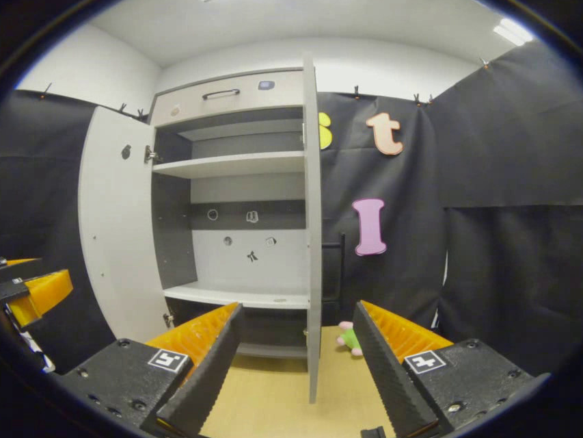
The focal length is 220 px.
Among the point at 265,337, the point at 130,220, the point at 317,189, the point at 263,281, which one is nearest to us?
the point at 317,189

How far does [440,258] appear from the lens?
1.002 metres

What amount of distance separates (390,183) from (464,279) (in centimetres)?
70.0

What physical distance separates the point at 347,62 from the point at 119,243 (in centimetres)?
161.7

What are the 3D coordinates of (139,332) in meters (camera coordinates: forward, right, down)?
(0.436, -0.444, 0.367)

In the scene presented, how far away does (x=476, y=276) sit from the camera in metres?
0.732

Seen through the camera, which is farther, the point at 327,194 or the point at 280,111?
the point at 327,194

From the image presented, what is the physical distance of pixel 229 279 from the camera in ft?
2.913

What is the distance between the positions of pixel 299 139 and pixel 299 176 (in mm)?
168

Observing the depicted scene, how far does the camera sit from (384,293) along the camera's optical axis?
1.056 metres

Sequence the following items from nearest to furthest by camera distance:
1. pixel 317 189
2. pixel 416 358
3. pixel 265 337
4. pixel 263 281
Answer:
1. pixel 416 358
2. pixel 317 189
3. pixel 265 337
4. pixel 263 281

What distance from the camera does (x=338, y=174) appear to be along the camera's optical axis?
3.489ft

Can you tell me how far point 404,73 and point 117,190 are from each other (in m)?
1.716

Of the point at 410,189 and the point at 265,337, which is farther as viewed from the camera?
the point at 410,189

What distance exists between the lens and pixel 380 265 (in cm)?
105.4

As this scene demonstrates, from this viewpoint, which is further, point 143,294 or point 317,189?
point 143,294

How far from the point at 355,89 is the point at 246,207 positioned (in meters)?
1.006

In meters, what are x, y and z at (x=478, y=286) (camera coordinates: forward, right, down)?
(0.709, 0.885, 0.361)

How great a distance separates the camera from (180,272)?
2.480 ft

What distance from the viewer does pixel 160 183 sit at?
2.070 ft

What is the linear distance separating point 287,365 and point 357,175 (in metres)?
1.028

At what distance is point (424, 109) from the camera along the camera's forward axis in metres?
1.011

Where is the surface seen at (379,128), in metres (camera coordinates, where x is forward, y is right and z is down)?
(1.034, 0.478, -0.565)
